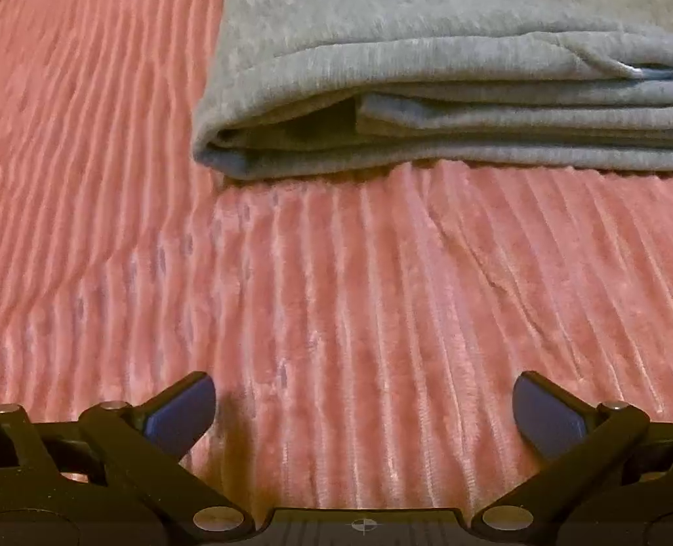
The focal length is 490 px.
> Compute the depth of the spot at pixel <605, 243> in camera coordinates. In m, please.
0.164 m
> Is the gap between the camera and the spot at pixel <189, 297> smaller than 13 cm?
nope
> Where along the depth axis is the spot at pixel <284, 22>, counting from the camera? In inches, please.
6.6 in
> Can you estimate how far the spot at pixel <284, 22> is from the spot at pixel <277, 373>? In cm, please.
12.8 cm
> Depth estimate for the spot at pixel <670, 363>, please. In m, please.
0.138 m
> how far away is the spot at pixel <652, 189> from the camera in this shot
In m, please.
0.176 m
